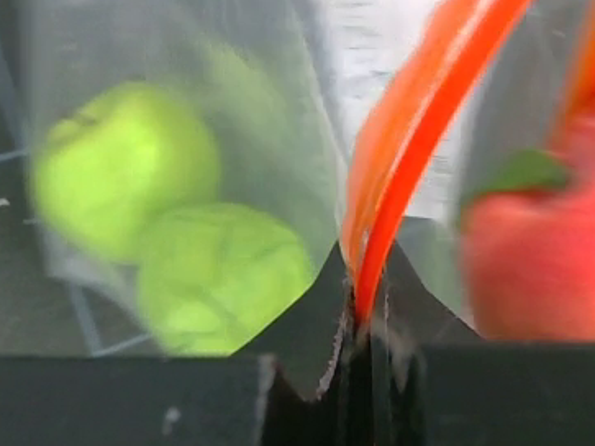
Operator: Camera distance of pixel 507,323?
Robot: 0.118 metres
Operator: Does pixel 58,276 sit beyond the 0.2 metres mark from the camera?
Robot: Yes
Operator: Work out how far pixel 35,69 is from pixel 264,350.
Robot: 0.293 metres
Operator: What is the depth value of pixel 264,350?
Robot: 0.089 metres
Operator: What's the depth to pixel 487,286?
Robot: 0.123 metres
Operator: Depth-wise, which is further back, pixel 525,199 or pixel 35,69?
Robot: Pixel 35,69
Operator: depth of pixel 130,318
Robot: 0.348 metres
